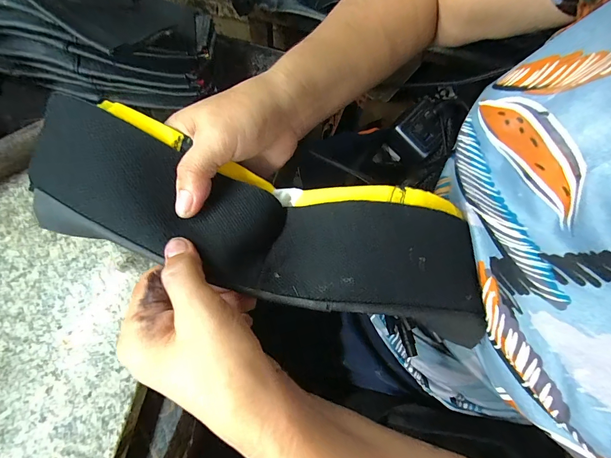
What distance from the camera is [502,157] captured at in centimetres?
22.0

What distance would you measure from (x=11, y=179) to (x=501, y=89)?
39.6 cm

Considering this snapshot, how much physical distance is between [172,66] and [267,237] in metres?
0.21

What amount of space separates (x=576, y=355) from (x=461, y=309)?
0.196 ft

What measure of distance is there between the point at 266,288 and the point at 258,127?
0.334 ft

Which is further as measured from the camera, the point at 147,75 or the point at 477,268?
the point at 147,75

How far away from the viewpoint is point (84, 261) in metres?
0.26

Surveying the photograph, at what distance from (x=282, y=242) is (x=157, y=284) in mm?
81

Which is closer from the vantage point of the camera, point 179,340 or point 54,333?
point 179,340

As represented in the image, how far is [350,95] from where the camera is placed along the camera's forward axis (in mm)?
275

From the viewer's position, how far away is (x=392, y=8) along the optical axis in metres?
0.27

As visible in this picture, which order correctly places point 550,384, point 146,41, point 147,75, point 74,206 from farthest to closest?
point 147,75 > point 146,41 > point 74,206 > point 550,384

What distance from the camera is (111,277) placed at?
0.822 feet

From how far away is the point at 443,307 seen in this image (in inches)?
8.16

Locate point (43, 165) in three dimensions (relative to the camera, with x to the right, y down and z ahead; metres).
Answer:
(-0.165, -0.040, 0.205)

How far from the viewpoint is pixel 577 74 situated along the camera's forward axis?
7.09 inches

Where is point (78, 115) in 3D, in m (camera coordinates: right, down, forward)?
(-0.138, -0.069, 0.197)

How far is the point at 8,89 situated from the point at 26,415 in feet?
1.09

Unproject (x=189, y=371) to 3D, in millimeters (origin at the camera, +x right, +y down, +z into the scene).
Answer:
(-57, 70, 159)

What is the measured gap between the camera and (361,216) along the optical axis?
0.689ft

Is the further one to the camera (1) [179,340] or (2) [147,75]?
(2) [147,75]

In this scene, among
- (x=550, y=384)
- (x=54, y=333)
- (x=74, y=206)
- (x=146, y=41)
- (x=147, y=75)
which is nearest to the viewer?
(x=550, y=384)

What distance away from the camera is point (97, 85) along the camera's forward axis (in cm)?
32.5
